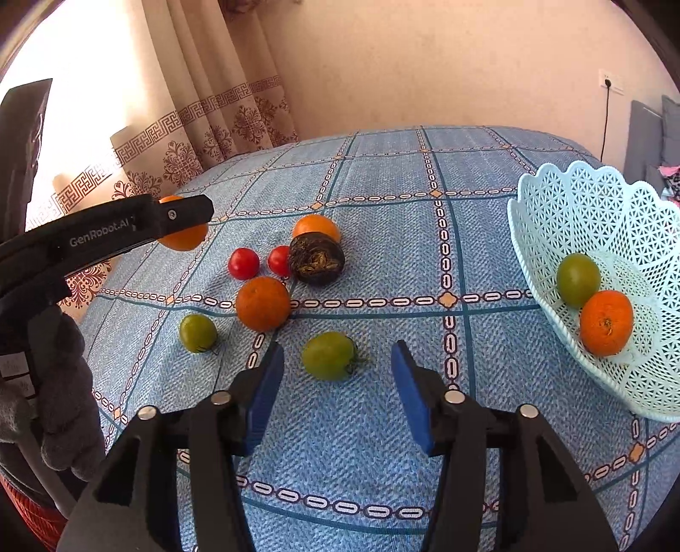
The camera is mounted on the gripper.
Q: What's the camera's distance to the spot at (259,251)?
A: ~24.9 centimetres
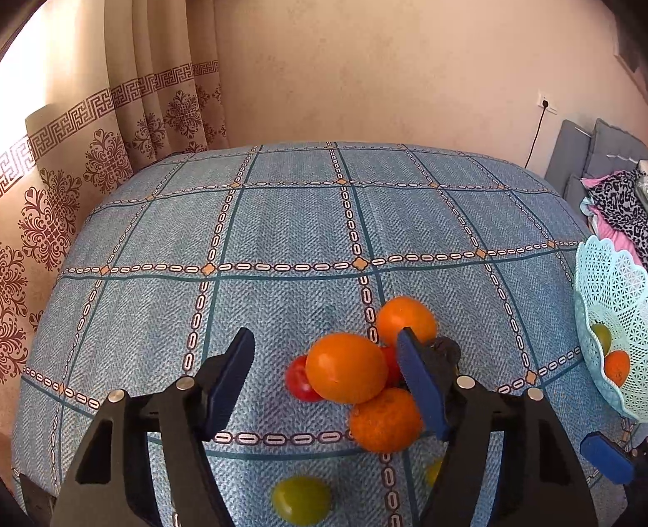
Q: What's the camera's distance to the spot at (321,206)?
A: ~26.4 centimetres
